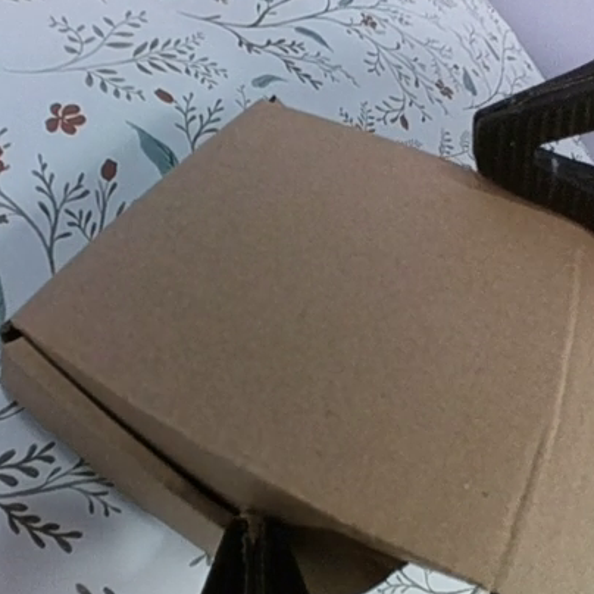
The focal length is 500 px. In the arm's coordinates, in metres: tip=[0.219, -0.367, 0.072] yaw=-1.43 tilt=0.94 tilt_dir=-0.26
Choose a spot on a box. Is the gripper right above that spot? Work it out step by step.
Box: at (346, 319)
Where the gripper would land: (254, 541)
Error right in the picture ~ 0.007 m
Error up in the picture ~ 0.042 m
Picture right, in the arm's axes = (cos(yaw), sin(yaw)) = (cos(-1.43), sin(-1.43)) = (0.140, -0.990)
Picture up, in the arm's axes = (-sin(yaw), cos(yaw)) = (0.990, 0.140)
Move = error right * picture right + error up * picture up = 0.007 * (0.140, -0.990) + 0.042 * (0.990, 0.140) = (0.043, -0.001) m
Goal = tip + move = (0.219, -0.367) + (0.043, -0.001) = (0.262, -0.368) m
Distance to move = sqrt(0.043**2 + (-0.001)**2) = 0.043 m
Lined up (within 0.02 m)? 0.043 >= 0.02, so no
